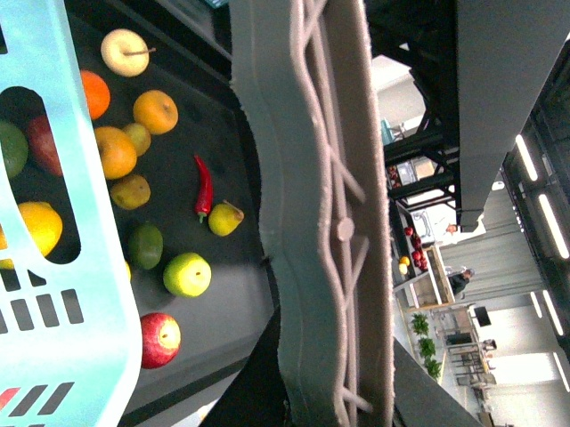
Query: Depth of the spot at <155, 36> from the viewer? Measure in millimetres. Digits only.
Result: 716
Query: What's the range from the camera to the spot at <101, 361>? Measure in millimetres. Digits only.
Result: 209
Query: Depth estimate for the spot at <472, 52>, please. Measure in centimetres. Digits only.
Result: 37.9
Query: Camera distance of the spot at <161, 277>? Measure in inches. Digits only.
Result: 24.8
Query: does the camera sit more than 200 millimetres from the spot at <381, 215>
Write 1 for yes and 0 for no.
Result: 0
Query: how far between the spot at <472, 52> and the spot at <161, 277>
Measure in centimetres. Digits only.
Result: 56.7
